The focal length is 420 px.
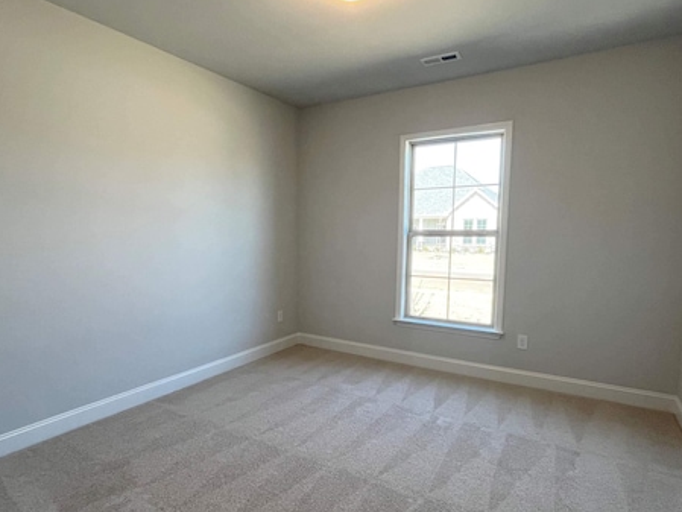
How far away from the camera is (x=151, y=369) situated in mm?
3033

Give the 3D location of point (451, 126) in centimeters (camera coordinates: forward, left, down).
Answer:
(383, -95, -112)

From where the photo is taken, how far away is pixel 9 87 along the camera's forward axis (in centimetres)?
223

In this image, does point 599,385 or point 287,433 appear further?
point 599,385

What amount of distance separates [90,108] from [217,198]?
1.21 meters

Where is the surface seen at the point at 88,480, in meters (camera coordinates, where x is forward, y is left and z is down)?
(1.99, 1.30, 1.16)

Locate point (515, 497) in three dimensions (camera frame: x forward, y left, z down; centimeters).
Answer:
(206, -85, 119)

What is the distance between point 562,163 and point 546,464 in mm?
2227

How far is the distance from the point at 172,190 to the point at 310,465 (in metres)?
2.24

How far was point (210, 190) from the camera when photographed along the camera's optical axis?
3540mm

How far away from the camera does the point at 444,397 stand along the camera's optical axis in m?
3.28

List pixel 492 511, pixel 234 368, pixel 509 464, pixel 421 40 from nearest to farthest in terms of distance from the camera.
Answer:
pixel 492 511 → pixel 509 464 → pixel 421 40 → pixel 234 368

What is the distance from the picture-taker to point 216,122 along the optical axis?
141 inches

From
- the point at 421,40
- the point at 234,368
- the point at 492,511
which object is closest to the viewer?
the point at 492,511

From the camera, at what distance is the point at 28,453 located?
2213mm

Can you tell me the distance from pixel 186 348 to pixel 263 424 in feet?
3.47

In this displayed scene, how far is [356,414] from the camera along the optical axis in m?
2.91

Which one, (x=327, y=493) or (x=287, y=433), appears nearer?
(x=327, y=493)

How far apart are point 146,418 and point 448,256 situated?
2866 mm

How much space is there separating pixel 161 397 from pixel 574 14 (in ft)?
12.4

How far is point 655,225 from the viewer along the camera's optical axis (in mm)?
3173

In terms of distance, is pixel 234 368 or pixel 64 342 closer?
pixel 64 342

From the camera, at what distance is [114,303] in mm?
2784
